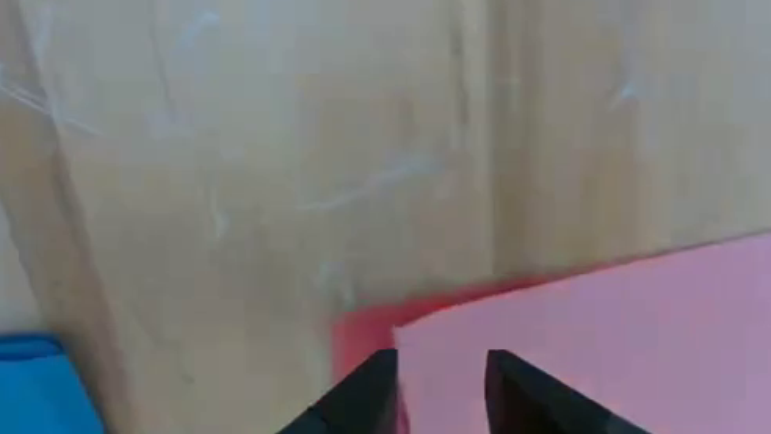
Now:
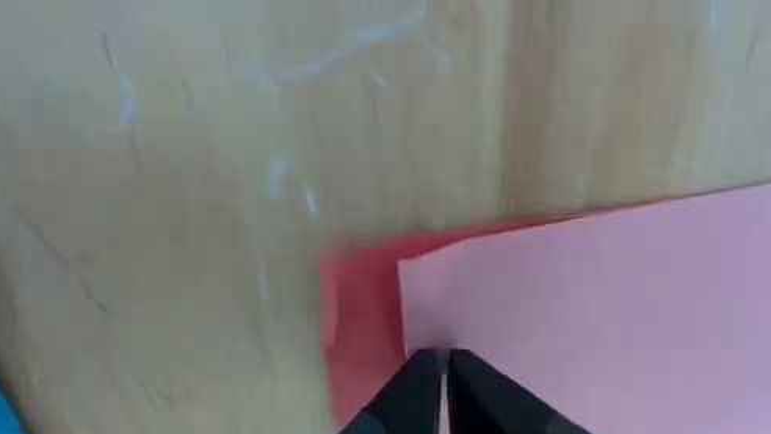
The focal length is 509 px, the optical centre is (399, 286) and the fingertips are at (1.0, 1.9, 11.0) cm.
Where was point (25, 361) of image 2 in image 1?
[132, 424]
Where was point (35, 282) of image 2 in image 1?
[143, 361]
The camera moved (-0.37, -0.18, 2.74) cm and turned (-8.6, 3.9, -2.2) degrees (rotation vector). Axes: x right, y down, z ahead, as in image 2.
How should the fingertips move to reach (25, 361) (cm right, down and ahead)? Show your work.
Match in image 1: (132, 424)
Lens distortion: small
Without the rotation = (132, 424) rotated by (8.6, -3.9, 2.2) degrees = (91, 337)
Shift in x = 91 - 25 = 66 px
Pixels from centre = 91 - 399 = -308 px
Depth = (focal length * move right - pixels from centre * move ahead) / shift = (509 * (-0.37) - (-308) * 2.74) / 66 = (-188.33 - (-843.92)) / 66 = 655.59 / 66 = 9.9 cm
Right of the camera = (x - centre x) * depth / focal length = (25 - 399) * 9.9 / 509 = -7.3 cm
Down from the camera = (y - centre y) * depth / focal length = (361 - 286) * 9.9 / 509 = 1.5 cm
Offset = (right, down, depth) - fingertips = (-7.3, 1.5, 9.9) - (1.0, 1.9, 11.0) = (-8.3, -0.4, -1.1) cm
Would the fingertips close on that exact spot? no
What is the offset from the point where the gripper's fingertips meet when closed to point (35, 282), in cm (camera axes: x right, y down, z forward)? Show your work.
Match in image 1: (143, 361)
Lens distortion: small
Without the rotation = (143, 361) rotated by (8.6, -3.9, 2.2) degrees = (99, 275)
Shift in x = 99 - 35 = 64 px
Pixels from centre = 99 - 399 = -300 px
Depth = (focal length * move right - pixels from centre * move ahead) / shift = (509 * (-0.37) - (-300) * 2.74) / 64 = (-188.33 - (-822)) / 64 = 633.67 / 64 = 9.9 cm
Right of the camera = (x - centre x) * depth / focal length = (35 - 399) * 9.9 / 509 = -7.1 cm
Down from the camera = (y - centre y) * depth / focal length = (282 - 286) * 9.9 / 509 = -0.1 cm
Offset = (right, down, depth) - fingertips = (-7.1, -0.1, 9.9) - (1.0, 1.9, 11.0) = (-8.1, -2.0, -1.1) cm
Would the fingertips close on that exact spot? no
